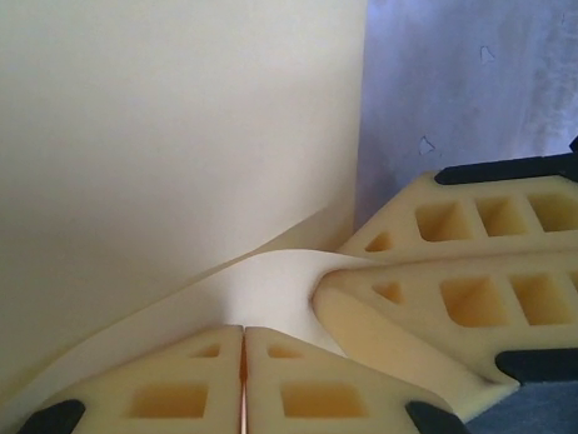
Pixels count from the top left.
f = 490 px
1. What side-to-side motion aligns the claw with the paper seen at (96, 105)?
0.020m left
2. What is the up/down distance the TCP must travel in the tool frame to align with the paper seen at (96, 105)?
0.051m up
